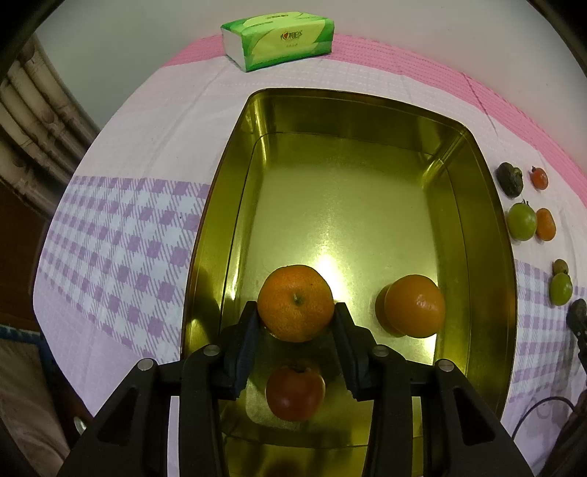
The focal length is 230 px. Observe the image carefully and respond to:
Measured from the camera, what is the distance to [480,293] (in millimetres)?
116

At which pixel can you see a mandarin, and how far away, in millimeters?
(295,302), 101 millimeters

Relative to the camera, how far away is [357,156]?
0.166 meters

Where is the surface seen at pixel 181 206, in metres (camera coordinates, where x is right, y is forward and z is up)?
(-0.086, 0.156, 0.032)

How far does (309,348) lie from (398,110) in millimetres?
176

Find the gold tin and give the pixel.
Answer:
(235, 154)

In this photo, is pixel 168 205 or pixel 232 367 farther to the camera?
pixel 168 205

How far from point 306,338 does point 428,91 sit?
1.084ft

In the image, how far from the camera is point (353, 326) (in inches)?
3.65

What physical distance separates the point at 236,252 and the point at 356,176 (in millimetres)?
103

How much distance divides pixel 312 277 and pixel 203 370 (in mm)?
65

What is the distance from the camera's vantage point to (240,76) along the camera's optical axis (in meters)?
0.217

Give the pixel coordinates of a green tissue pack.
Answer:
[279,40]

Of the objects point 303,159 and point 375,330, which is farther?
point 303,159

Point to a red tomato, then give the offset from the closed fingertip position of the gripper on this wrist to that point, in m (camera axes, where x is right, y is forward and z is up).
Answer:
(295, 393), offset (0.001, -0.038, -0.036)

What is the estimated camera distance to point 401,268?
0.454 ft

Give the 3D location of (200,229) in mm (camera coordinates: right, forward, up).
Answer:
(-43, 97, 9)

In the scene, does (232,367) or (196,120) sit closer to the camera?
(232,367)

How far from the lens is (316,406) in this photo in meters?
0.093

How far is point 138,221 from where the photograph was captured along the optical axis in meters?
0.154

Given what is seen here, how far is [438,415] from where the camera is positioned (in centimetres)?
4.4
